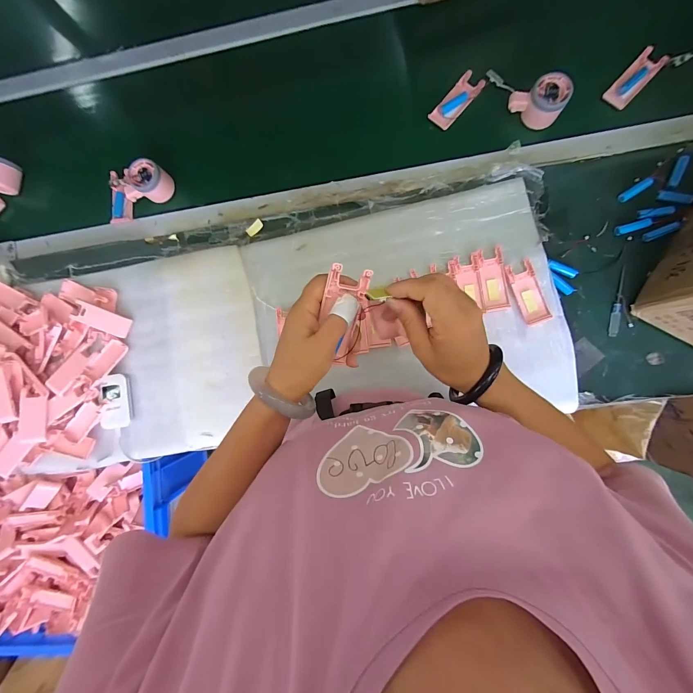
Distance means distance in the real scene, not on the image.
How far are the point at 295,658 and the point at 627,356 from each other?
24.21 inches

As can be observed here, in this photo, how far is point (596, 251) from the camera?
20.89 inches

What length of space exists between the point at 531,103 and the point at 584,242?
0.239 m

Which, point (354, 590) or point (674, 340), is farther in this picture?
point (674, 340)

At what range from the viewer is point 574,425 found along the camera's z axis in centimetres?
32.7

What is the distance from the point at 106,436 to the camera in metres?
0.589

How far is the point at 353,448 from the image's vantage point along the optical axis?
11.02 inches

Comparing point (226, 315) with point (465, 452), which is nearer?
point (465, 452)

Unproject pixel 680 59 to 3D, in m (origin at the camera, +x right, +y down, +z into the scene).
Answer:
(0.525, -0.450, 0.507)

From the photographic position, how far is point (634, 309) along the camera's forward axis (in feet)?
1.679

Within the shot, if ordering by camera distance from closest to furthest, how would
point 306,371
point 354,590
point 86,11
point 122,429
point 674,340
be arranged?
point 354,590
point 306,371
point 674,340
point 122,429
point 86,11

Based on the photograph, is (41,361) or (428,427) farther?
(41,361)

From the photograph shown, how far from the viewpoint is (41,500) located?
2.105ft

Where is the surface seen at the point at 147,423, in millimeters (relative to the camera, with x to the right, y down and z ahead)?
(-365, 141, 592)

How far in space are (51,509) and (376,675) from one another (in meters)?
0.826

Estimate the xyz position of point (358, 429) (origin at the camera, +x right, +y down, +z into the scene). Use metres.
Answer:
(0.012, 0.077, 0.298)

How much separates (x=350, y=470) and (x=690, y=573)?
0.661 feet

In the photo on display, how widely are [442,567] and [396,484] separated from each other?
0.184 feet

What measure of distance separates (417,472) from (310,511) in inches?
3.23

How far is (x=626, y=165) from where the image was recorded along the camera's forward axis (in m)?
0.519

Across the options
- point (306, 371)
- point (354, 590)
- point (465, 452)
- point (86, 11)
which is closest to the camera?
point (354, 590)

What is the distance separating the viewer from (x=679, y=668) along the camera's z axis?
14.5 cm

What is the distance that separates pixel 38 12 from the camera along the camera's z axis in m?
0.783
